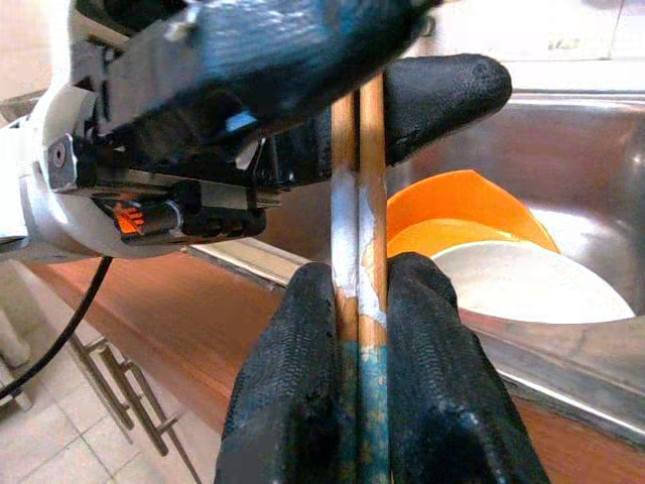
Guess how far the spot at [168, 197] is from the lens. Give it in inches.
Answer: 4.5 inches
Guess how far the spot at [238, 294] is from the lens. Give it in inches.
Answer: 10.0 inches
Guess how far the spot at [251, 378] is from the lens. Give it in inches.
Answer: 2.5 inches
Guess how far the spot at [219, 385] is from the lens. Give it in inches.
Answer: 7.7 inches
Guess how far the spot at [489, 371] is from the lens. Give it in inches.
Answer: 2.4 inches
